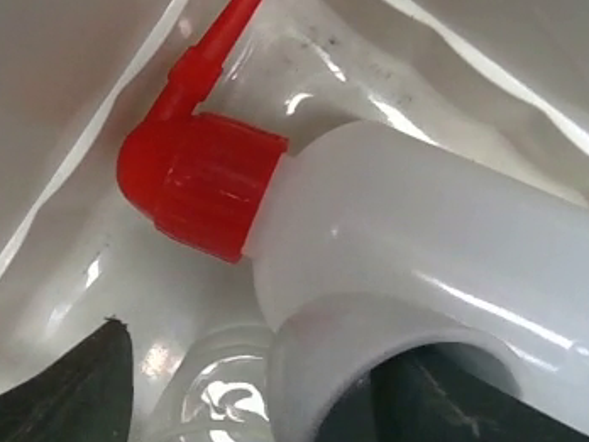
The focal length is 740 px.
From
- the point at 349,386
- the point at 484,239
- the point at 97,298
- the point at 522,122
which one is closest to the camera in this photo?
the point at 349,386

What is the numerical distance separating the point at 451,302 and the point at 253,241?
0.049 m

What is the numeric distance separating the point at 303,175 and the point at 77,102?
0.167 feet

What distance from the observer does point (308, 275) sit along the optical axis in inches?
6.16

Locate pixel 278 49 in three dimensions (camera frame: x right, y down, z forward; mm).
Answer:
(-5, -48, 206)

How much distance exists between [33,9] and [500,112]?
0.117m

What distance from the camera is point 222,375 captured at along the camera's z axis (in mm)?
223

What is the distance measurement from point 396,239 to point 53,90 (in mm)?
74

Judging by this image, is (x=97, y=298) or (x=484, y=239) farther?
(x=97, y=298)

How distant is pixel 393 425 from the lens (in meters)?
0.122

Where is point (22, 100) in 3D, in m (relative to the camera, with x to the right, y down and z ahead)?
(-0.049, -0.021, 0.130)

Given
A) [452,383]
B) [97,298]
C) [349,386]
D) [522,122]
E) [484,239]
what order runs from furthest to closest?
[97,298] → [522,122] → [484,239] → [349,386] → [452,383]

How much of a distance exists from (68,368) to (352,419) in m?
0.052

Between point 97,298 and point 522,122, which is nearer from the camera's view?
point 522,122

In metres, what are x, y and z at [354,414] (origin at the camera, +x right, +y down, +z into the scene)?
(0.011, 0.035, 0.134)

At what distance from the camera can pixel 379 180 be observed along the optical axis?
158mm

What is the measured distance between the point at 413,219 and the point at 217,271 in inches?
3.27

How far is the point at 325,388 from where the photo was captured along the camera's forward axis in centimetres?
12.4

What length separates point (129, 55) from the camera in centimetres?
15.7

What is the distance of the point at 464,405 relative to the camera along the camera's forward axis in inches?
3.73

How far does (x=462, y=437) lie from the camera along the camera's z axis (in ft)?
0.276

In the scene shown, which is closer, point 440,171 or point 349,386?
point 349,386

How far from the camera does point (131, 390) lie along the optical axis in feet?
0.470
